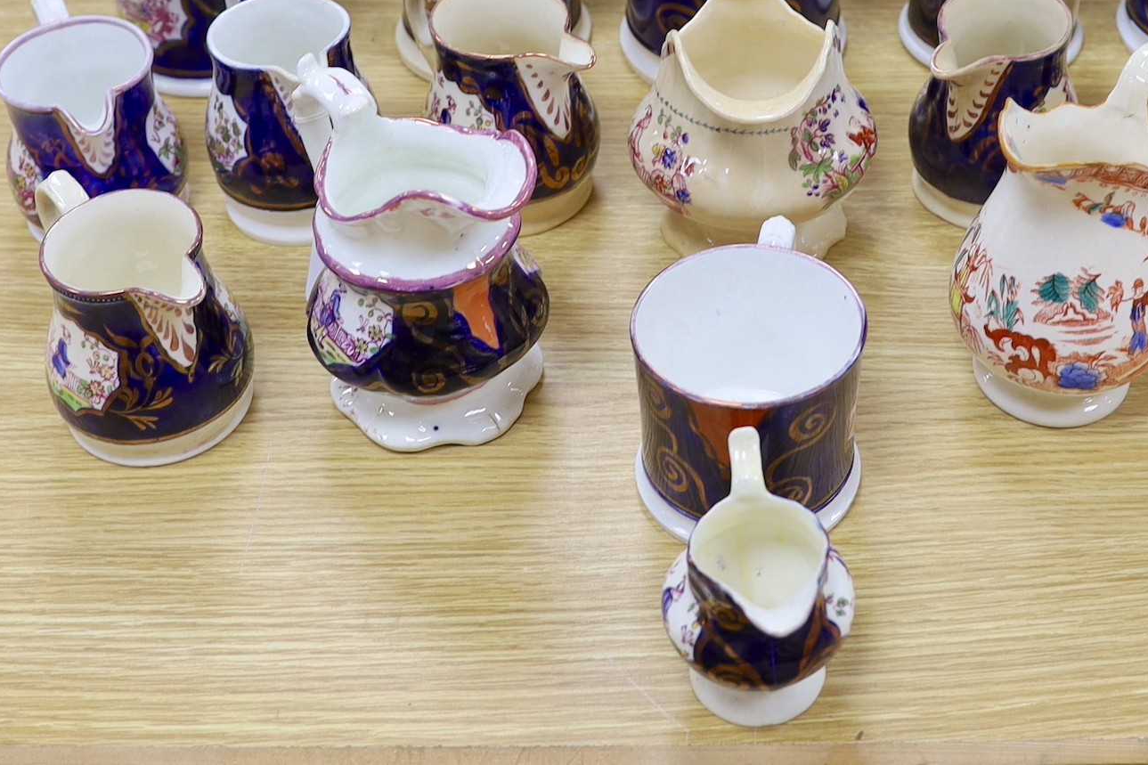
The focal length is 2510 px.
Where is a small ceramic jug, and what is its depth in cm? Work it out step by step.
Location: (419, 269)
Endpoints: (350, 73), (461, 443)
Span in pixels = √((461 − 350)² + (443 − 73)²) = 386 px
Physical span ≈ 14.8 cm
Distance from the camera = focal length × physical span / span in pixels = 2510 × 14.8 / 386 = 96.2 cm
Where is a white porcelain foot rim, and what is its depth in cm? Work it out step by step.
Location: (687, 522)
Endpoints: (643, 505), (858, 492)
Span in pixels = √((858 − 643)² + (505 − 492)²) = 215 px
Physical span ≈ 8.1 cm
Distance from the camera = focal length × physical span / span in pixels = 2510 × 8.1 / 215 = 94.6 cm
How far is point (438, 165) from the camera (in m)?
0.99
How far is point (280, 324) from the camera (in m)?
1.03
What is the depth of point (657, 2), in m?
1.12
